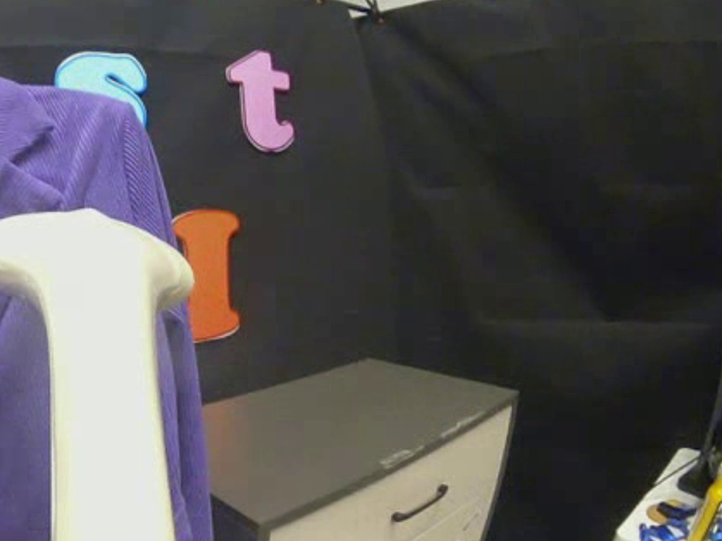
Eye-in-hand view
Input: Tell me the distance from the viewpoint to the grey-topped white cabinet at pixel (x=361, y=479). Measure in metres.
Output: 0.582 m
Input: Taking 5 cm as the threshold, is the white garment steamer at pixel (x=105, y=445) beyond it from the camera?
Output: yes
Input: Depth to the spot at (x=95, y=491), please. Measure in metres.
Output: 0.102 m
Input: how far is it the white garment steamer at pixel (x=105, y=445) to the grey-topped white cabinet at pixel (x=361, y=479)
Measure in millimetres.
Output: 520 mm
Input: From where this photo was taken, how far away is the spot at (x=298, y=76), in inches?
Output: 57.1 in
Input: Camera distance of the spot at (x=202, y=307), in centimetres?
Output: 121.1 cm
